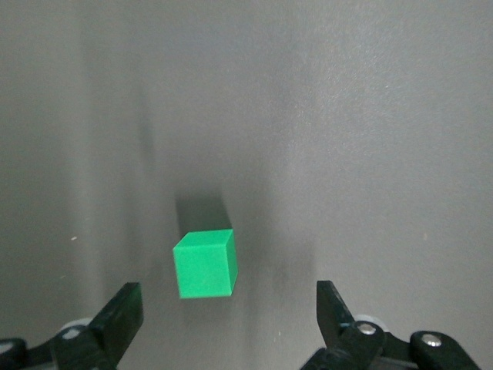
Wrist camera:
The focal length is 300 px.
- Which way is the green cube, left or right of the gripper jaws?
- Left.
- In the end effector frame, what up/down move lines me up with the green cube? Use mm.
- 18 mm up.
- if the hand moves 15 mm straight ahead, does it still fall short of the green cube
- Yes.
